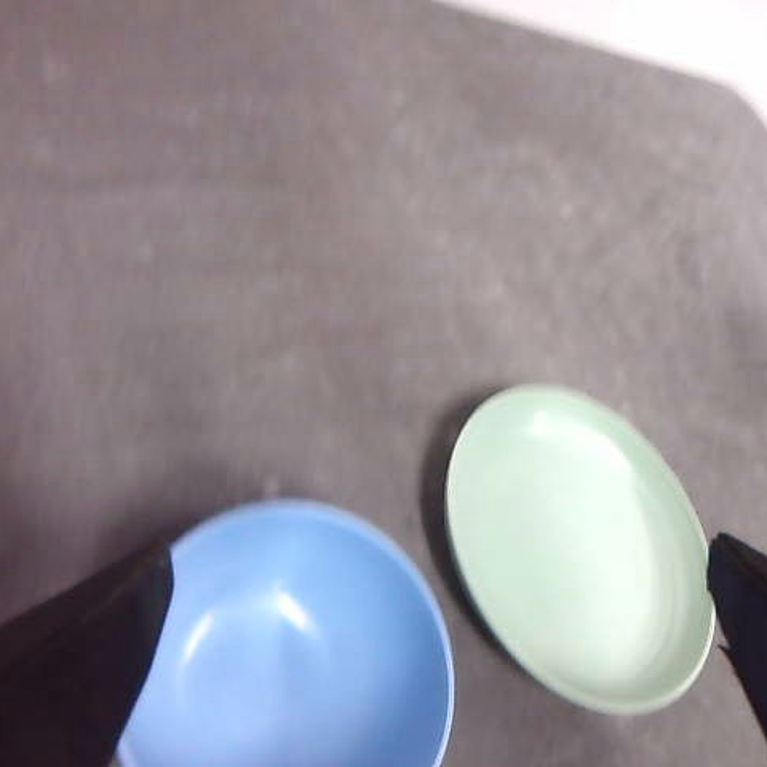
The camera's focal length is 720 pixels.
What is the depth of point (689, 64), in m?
1.007
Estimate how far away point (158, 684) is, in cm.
29.5
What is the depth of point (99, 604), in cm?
10.0
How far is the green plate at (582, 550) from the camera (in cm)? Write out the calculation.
True size: about 20.2 cm
Edges: (493, 396), (668, 703)
Size in pixels = sqrt((668 - 493)^2 + (703 - 396)^2) = 353 px
Depth = focal length * true size / size in pixels = 720 * 20.2 / 353 = 41.2 cm
